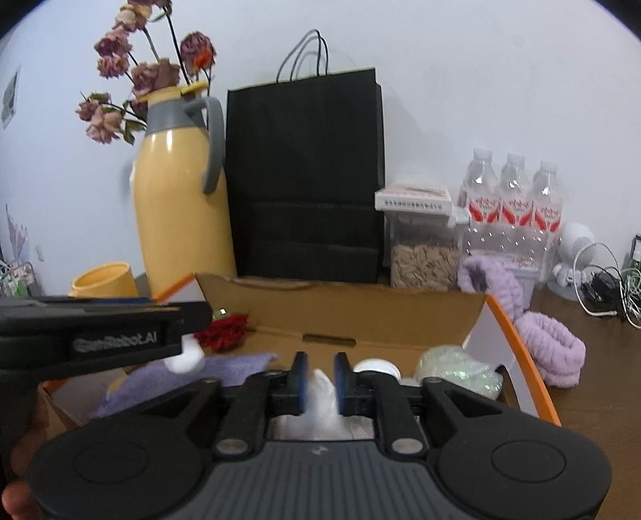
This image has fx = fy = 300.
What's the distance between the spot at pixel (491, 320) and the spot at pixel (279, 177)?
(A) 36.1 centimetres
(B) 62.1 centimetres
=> A
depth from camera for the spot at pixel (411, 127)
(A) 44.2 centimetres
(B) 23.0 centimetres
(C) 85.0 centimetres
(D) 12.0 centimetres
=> A
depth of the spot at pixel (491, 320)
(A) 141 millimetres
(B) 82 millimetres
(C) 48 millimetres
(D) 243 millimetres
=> D
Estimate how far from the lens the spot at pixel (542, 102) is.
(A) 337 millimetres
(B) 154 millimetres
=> A
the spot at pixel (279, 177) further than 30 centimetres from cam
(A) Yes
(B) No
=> A
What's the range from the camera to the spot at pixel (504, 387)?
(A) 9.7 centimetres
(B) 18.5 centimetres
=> B
